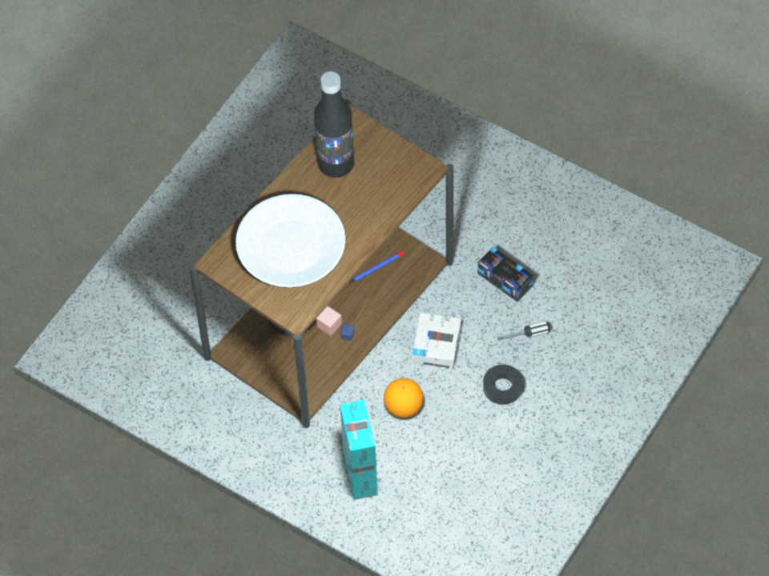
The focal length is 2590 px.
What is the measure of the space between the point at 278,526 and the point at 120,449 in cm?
37.3

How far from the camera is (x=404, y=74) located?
18.961 ft

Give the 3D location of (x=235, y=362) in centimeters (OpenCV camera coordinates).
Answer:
(-25.0, 12.6, 434.1)

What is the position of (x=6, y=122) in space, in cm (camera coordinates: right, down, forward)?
(-83.6, -36.6, 573.3)

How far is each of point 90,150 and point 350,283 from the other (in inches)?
56.50

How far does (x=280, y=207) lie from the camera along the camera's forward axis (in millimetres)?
4139

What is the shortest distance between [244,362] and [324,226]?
1.120ft

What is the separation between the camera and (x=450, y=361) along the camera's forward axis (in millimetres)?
4316

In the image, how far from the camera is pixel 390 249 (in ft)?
14.60

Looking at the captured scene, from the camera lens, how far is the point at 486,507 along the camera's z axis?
4.20 metres

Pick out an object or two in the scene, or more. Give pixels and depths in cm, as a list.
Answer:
- box [436,340]: 433.2 cm

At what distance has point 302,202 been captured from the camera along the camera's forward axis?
13.575 ft

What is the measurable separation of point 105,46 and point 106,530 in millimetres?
1209

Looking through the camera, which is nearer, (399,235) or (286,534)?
(399,235)

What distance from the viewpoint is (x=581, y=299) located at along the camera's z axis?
173.29 inches

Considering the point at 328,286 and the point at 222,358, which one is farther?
the point at 222,358

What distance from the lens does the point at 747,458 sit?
527.0cm
